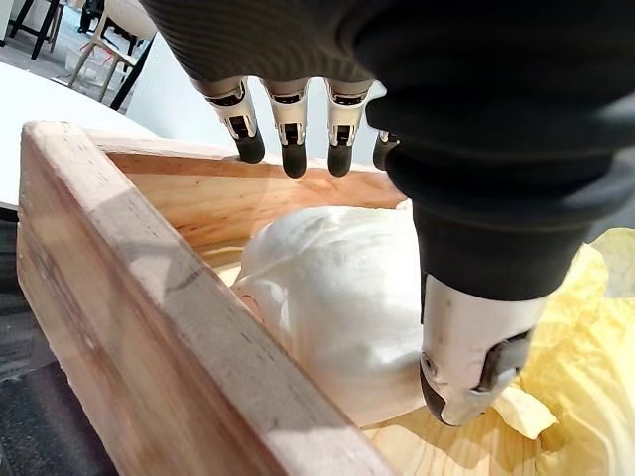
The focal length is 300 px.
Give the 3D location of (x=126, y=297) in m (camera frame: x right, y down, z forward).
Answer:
(-0.046, 0.012, 0.069)

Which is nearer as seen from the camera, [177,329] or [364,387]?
[177,329]

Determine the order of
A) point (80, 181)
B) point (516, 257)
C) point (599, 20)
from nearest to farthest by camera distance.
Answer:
point (599, 20)
point (516, 257)
point (80, 181)

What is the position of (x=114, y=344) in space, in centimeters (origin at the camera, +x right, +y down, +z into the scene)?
(-5.4, 2.5, 7.7)

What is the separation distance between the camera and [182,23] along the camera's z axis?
0.225 ft

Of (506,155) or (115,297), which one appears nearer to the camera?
(506,155)

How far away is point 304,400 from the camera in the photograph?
0.061 meters

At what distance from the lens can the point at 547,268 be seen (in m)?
0.060

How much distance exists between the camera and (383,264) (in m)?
0.114

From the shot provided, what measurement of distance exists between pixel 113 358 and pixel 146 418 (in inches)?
0.72

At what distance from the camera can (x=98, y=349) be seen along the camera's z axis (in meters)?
0.083

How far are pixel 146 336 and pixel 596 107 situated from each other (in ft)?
0.298

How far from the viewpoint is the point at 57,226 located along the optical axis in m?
0.086

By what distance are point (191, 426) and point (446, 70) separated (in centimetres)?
8.1

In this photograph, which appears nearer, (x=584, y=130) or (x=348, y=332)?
(x=584, y=130)

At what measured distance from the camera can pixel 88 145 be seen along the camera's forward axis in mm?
95

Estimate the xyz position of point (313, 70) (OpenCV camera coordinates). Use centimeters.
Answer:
(-0.4, -5.0, 8.5)

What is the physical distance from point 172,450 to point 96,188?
2.73 inches

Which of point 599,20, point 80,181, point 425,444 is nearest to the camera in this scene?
point 599,20

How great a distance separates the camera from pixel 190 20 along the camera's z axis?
6.8 centimetres

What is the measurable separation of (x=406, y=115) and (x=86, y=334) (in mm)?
102

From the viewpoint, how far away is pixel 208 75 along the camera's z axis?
0.091m

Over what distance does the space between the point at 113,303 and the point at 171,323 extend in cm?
2.3
